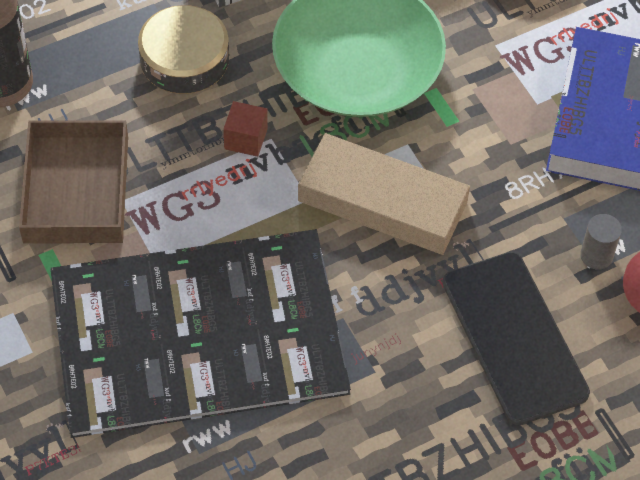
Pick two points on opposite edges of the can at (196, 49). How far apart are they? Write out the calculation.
True size ≈ 8.3 cm
Endpoints: (139, 49), (228, 49)
Size in the image = 228 - 139 = 89 px
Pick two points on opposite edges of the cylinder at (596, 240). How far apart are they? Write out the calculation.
True size ≈ 2.9 cm
Endpoints: (584, 237), (616, 246)
Size in the image = √((616 - 584)² + (246 - 237)²) = 33 px
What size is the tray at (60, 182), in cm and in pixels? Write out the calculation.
True size ≈ 9.4 cm
Endpoints: (23, 182), (125, 182)
Size in the image = 125 - 23 = 102 px
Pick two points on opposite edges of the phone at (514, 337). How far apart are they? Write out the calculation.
True size ≈ 7.6 cm
Endpoints: (477, 356), (552, 319)
Size in the image = √((552 - 477)² + (356 - 319)²) = 84 px
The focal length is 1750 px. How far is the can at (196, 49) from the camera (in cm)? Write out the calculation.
Distance = focal length · true size / size in the image = 1750 · 8.3 / 89 = 163.2 cm
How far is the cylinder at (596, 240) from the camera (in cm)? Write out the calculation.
Distance = focal length · true size / size in the image = 1750 · 2.9 / 33 = 153.8 cm
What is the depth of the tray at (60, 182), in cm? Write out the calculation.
Distance = focal length · true size / size in the image = 1750 · 9.4 / 102 = 161.3 cm
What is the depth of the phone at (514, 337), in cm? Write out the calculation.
Distance = focal length · true size / size in the image = 1750 · 7.6 / 84 = 158.3 cm
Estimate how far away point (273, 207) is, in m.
1.588
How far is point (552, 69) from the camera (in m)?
1.675
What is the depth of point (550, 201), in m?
1.596
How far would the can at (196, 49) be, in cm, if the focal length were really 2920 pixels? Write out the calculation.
Distance = focal length · true size / size in the image = 2920 · 8.3 / 89 = 272.3 cm
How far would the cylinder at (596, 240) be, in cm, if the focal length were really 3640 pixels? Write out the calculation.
Distance = focal length · true size / size in the image = 3640 · 2.9 / 33 = 319.9 cm
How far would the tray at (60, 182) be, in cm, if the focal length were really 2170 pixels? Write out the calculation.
Distance = focal length · true size / size in the image = 2170 · 9.4 / 102 = 200.0 cm
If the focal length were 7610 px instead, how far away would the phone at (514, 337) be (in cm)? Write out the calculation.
Distance = focal length · true size / size in the image = 7610 · 7.6 / 84 = 688.5 cm
